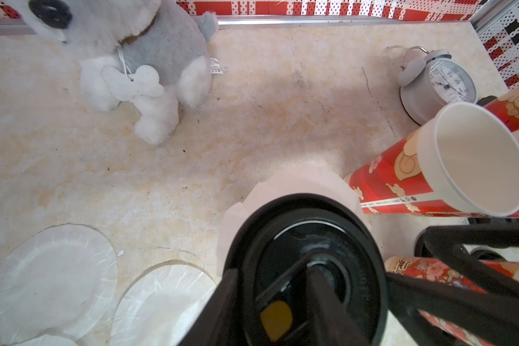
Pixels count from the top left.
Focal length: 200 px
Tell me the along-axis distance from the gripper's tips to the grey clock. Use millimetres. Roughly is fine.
Approximately 312 mm.
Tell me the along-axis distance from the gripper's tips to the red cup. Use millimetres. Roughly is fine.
Approximately 102 mm.
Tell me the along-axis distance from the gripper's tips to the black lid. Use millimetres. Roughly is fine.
Approximately 13 mm.
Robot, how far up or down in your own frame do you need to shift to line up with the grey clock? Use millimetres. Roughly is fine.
57 mm up relative to the gripper axis.
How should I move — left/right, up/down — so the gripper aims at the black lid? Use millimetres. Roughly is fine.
It needs 39 mm to the right and 12 mm up.
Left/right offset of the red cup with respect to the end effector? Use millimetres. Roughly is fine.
It's 123 mm to the right.
